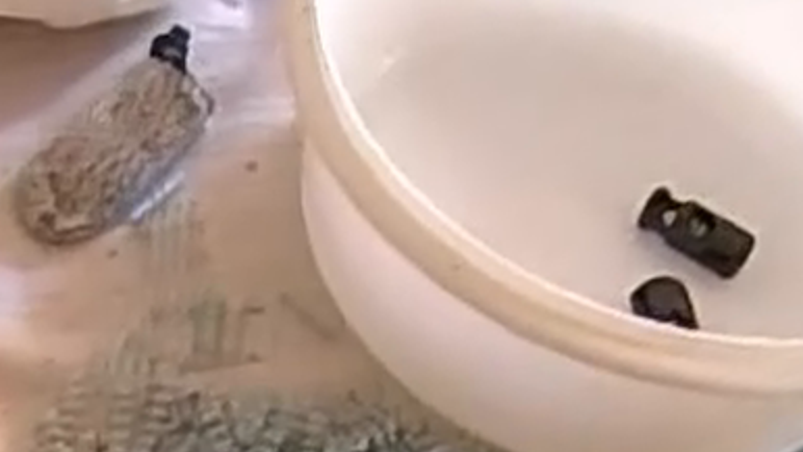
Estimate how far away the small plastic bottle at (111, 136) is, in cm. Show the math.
Endpoints: (33, 239), (198, 79)
Actual size ≈ 5.6 cm
Size in the image = √((198 - 33)² + (239 - 79)²) = 230 px
Focal length ≈ 1560 px
Depth = focal length × actual size / size in the image = 1560 × 5.6 / 230 = 38.0 cm
